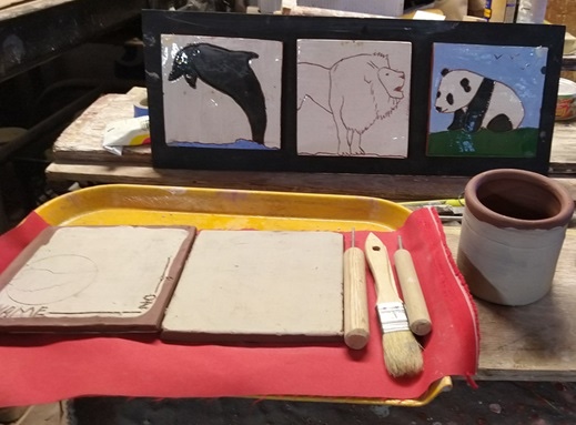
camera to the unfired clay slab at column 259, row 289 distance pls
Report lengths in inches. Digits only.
36.7

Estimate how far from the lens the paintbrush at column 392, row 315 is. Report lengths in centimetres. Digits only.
90.0

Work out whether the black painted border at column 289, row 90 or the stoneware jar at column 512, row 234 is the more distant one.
black painted border

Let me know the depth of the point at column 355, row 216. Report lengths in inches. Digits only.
42.9

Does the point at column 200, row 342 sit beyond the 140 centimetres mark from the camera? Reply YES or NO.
NO.

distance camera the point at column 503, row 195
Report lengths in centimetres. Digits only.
96.2

